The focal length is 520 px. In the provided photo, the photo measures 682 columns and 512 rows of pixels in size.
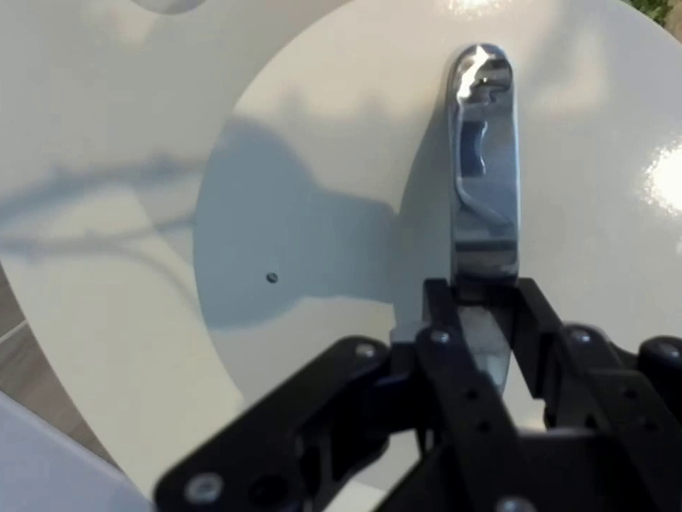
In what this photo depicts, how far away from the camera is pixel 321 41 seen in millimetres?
173

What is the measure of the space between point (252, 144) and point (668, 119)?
0.471 ft

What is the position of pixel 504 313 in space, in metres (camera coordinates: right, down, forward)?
(0.052, 0.018, 0.162)

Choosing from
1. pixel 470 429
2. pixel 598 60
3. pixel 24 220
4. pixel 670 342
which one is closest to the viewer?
pixel 470 429

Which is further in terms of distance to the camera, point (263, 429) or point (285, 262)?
point (285, 262)

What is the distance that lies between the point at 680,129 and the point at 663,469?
14.2 cm

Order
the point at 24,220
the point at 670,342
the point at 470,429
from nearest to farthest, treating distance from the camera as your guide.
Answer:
the point at 470,429 < the point at 670,342 < the point at 24,220

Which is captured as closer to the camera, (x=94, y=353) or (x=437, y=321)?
(x=437, y=321)

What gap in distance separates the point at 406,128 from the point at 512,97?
38 millimetres

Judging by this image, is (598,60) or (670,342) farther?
(598,60)

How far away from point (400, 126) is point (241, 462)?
126 millimetres

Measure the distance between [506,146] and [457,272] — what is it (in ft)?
0.137

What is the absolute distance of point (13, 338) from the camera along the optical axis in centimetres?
128.1

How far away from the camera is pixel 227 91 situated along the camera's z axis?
13.03 inches

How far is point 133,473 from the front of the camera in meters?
0.421

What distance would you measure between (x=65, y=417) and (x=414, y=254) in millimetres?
1408

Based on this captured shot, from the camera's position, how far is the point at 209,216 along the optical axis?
0.637ft

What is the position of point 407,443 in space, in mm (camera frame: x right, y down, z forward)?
(26, 73, 200)

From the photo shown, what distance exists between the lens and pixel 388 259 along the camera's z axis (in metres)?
0.192

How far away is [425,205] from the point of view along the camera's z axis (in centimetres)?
18.5

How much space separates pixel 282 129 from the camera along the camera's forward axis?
18.3 centimetres

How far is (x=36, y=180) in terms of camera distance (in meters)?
0.358

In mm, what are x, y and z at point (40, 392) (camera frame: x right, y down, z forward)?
(-721, 329, 1323)
